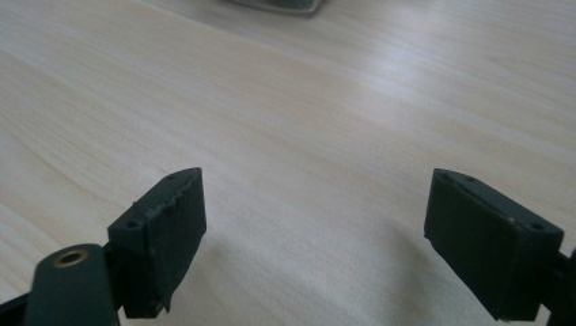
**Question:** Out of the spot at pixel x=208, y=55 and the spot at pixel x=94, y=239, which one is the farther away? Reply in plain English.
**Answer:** Of the pair the spot at pixel x=208, y=55 and the spot at pixel x=94, y=239, the one farther out is the spot at pixel x=208, y=55.

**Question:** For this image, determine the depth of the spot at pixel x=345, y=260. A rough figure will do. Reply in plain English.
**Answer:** From where the picture was taken, the spot at pixel x=345, y=260 is about 4 in away.

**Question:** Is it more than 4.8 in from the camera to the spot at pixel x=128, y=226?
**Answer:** No

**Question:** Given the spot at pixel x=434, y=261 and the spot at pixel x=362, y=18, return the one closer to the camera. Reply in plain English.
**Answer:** Measured from the camera, the closer of the spot at pixel x=434, y=261 and the spot at pixel x=362, y=18 is the spot at pixel x=434, y=261.

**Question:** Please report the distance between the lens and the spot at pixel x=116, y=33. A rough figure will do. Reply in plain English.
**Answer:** In camera coordinates, the spot at pixel x=116, y=33 has a depth of 7 in.

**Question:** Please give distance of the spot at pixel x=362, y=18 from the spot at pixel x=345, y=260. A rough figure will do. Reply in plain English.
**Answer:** Measured point to point, the spot at pixel x=362, y=18 and the spot at pixel x=345, y=260 are 6 in apart.

